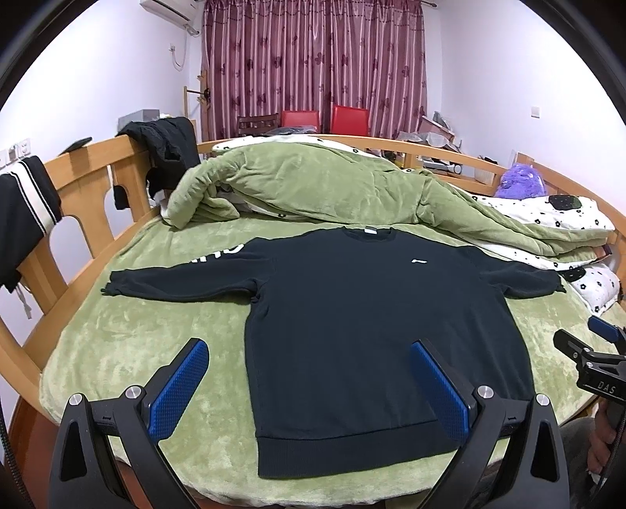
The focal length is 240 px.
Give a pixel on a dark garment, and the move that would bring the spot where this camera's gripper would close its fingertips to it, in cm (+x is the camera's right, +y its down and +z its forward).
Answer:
(168, 149), offset (-49.6, -47.0, 53.5)

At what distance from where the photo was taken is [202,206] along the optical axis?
776 mm

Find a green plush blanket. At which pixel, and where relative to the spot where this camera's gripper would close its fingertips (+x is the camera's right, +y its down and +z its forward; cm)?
(129, 337), offset (-35.3, 9.3, 23.5)

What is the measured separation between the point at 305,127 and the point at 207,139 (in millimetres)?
1138

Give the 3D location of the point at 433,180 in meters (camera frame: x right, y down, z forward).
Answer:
(0.469, -0.347, 0.775)

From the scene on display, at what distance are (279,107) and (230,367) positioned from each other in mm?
2397

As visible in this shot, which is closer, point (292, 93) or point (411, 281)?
point (411, 281)

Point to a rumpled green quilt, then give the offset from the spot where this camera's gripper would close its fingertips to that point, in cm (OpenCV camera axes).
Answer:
[313, 188], offset (1.5, -31.4, 63.9)

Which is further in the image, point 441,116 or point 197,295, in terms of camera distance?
point 441,116

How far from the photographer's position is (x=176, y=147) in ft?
2.216

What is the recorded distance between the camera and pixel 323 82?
70.19 inches

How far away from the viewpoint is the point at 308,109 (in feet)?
6.385

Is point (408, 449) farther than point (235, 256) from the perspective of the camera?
No

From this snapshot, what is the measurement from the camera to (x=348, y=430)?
0.260 meters

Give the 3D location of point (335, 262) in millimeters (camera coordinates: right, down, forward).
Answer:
(63, -23, 571)

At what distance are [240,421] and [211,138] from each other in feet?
8.709

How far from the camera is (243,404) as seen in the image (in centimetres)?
29.2

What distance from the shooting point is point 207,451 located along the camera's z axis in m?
0.229

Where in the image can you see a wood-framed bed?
[82,165]

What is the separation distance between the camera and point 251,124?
2011mm

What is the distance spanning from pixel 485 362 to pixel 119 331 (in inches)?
27.75
